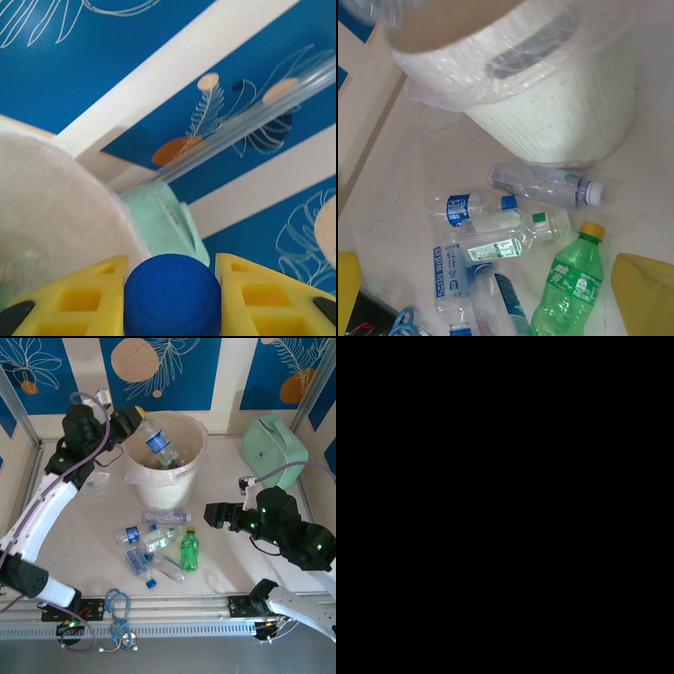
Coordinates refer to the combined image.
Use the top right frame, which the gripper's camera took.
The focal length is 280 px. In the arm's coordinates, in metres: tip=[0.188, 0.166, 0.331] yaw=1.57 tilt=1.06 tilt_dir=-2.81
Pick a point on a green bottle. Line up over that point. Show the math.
Green bottle: pixel (571, 280)
Going straight down, the gripper lands at: (616, 305)
Gap right in the image: about -0.036 m
Gap up in the image: about 0.024 m
Image right, in the arm's axes = (cos(yaw), sin(yaw)) = (cos(1.57), sin(1.57)) = (0.001, 1.000)
Image up, in the arm's axes = (-sin(yaw), cos(yaw)) = (-1.000, 0.001)
Move = gap right * image right + gap up * image up = -0.036 * (0.001, 1.000) + 0.024 * (-1.000, 0.001) = (-0.024, -0.036) m
New position = tip + move = (0.188, 0.166) + (-0.024, -0.036) = (0.164, 0.130) m
Distance to move = sqrt((-0.024)^2 + (-0.036)^2) = 0.043 m
Lined up before the move (within 0.02 m)? 0.043 >= 0.02, so no
